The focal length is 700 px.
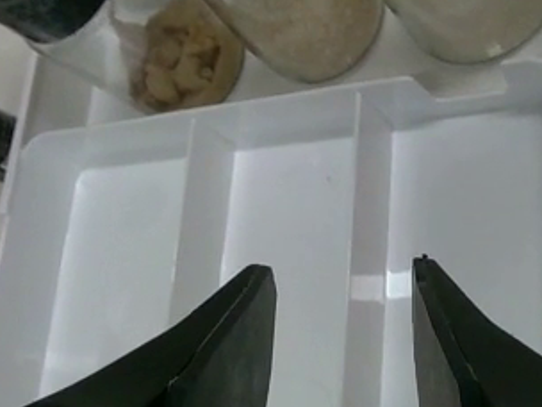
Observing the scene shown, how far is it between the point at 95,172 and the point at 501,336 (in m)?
0.31

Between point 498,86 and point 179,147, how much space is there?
15.3cm

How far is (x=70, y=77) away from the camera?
0.39 m

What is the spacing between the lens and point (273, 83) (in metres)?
0.33

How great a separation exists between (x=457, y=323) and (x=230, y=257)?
0.723 ft

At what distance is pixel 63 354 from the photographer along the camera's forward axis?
14.11 inches

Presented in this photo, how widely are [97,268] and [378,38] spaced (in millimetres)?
178

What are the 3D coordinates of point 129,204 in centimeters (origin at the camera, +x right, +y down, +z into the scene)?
(-6.9, 0.0, 36.2)

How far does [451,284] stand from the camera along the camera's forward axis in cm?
12.4

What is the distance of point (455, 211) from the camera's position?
265 mm

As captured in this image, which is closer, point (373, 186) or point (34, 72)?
point (373, 186)

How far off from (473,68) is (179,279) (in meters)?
0.15

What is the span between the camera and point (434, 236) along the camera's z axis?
0.27m

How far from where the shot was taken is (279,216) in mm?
310

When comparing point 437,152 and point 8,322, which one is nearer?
point 437,152

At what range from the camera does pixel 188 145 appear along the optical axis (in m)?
0.34

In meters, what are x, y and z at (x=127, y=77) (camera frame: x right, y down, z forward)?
(-0.064, -0.057, 0.325)

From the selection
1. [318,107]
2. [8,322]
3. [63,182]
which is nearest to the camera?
[318,107]

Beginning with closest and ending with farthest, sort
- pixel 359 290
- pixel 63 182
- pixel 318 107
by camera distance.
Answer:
pixel 359 290, pixel 318 107, pixel 63 182

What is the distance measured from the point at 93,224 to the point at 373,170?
16.3cm

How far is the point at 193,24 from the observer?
1.134 feet

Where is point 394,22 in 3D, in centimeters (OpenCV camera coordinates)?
(5.5, -8.1, 30.7)

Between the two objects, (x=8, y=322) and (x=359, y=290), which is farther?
(x=8, y=322)
